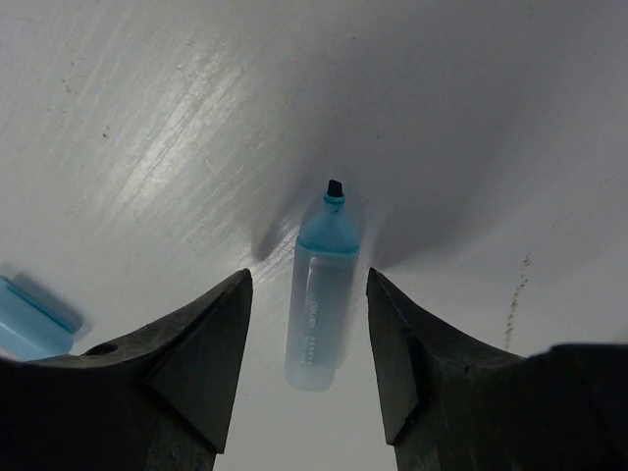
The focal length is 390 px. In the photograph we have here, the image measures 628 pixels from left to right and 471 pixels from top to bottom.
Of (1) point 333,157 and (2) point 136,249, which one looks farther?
(2) point 136,249

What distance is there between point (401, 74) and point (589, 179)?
0.076m

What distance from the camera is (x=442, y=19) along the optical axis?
4.37 inches

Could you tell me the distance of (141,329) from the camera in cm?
9.2

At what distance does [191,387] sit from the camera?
8.4 cm

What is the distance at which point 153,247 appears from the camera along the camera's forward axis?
15.8 centimetres

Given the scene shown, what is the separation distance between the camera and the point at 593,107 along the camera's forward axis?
12.1cm

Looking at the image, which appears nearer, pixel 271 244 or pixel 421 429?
pixel 421 429

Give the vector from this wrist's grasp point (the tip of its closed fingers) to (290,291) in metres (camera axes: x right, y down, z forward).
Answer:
(-0.008, 0.006, 0.016)

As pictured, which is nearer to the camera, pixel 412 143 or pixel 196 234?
pixel 412 143

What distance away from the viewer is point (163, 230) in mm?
153

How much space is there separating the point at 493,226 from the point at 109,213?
0.485 ft

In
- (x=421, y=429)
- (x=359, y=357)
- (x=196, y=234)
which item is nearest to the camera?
(x=421, y=429)

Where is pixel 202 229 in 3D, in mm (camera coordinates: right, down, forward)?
(-47, -2, 152)

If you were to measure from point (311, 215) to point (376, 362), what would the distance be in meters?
0.057

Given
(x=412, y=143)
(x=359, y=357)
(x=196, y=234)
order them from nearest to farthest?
(x=412, y=143) < (x=196, y=234) < (x=359, y=357)

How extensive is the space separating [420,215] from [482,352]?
7.6 cm

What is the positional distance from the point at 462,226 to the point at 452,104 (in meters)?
0.046

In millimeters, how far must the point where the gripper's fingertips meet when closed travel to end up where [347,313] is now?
31

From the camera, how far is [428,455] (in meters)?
0.071

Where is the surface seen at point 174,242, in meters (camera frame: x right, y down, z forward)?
(-0.060, 0.004, 0.156)

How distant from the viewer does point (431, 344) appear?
0.260ft

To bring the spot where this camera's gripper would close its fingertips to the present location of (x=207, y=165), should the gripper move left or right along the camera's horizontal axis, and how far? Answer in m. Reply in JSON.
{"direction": "left", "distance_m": 0.036}

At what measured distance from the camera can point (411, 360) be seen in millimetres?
73

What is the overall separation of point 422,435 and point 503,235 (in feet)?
0.324

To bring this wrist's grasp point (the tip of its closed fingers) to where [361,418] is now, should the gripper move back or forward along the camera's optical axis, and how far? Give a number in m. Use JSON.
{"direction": "forward", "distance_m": 0.058}

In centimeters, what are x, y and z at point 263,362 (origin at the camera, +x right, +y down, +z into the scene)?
(-2.9, 6.3, 18.9)
